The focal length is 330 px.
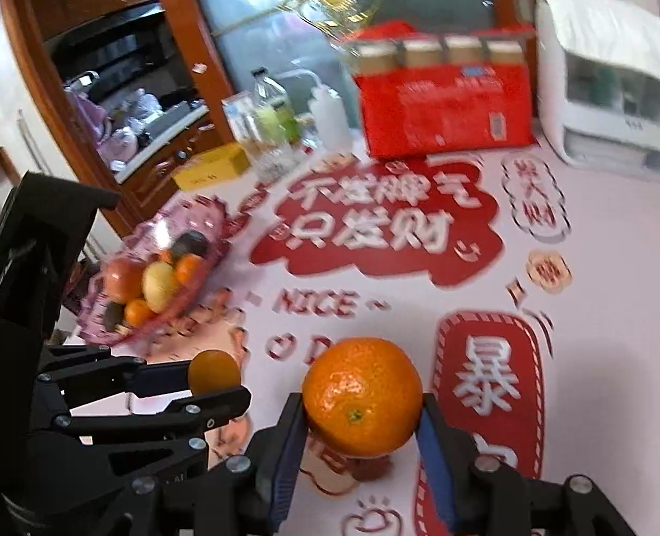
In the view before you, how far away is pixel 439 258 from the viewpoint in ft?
1.11

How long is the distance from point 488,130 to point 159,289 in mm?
524

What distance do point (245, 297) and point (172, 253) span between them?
0.400 feet

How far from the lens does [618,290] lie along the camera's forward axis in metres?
0.24

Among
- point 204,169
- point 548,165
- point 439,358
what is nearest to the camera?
point 439,358

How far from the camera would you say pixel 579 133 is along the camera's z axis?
359 millimetres

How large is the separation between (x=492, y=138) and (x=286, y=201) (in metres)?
0.35

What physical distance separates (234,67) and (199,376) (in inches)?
29.95

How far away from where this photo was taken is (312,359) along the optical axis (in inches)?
11.61

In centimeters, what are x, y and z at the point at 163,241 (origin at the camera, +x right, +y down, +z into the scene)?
(-27.5, -5.1, 49.1)

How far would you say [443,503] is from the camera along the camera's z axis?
6.4 cm

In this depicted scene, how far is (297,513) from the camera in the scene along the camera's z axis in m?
0.20

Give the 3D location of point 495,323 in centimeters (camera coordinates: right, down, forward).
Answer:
(14.8, 4.7, 26.3)

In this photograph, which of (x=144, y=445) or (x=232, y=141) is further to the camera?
(x=232, y=141)

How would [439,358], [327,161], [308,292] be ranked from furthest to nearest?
[327,161] > [308,292] > [439,358]

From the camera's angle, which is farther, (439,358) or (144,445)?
(439,358)

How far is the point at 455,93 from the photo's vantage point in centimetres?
42.0

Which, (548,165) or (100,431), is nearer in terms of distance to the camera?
(100,431)

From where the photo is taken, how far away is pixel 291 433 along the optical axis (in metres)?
0.09

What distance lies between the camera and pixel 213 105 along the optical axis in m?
0.72

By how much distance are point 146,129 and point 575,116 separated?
5.591 feet

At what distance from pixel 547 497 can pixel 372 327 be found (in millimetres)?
248

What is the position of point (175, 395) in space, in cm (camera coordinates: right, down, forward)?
(-17.1, 13.1, 30.7)
